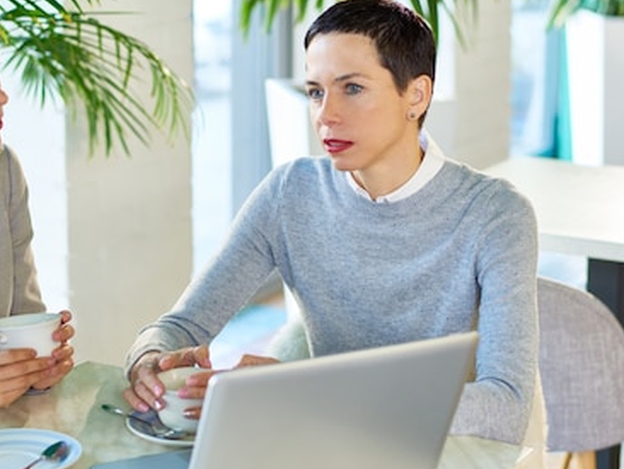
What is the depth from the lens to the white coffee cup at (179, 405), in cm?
181.9
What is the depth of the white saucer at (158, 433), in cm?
179.7
